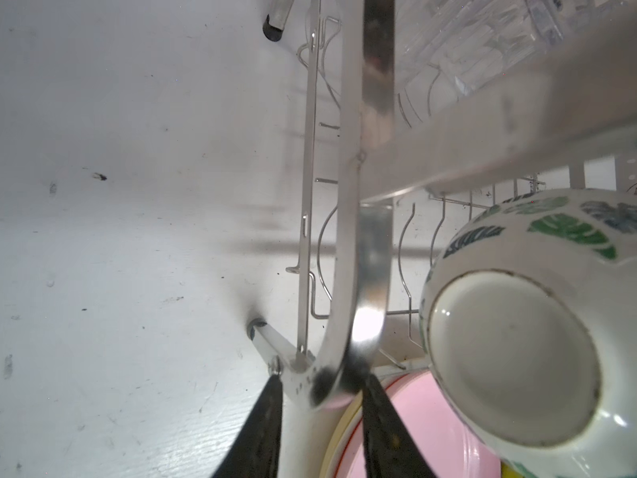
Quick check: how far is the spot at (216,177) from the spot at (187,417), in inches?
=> About 6.2 inches, straight-line.
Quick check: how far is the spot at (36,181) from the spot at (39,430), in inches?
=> About 5.2 inches, straight-line.
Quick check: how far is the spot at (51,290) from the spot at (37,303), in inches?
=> About 0.3 inches, straight-line.
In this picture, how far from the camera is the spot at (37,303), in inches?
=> The spot at (37,303) sits about 6.2 inches away.
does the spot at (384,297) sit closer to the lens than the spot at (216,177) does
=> yes
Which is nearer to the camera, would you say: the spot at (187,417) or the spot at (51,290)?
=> the spot at (51,290)
